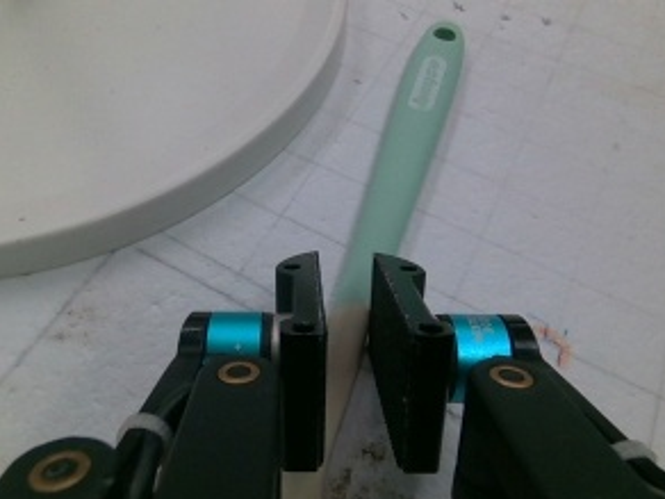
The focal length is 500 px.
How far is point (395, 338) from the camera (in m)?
0.08
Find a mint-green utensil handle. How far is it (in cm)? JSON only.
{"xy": [433, 67], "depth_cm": 15.1}
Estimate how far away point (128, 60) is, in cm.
13.9
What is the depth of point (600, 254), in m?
0.12
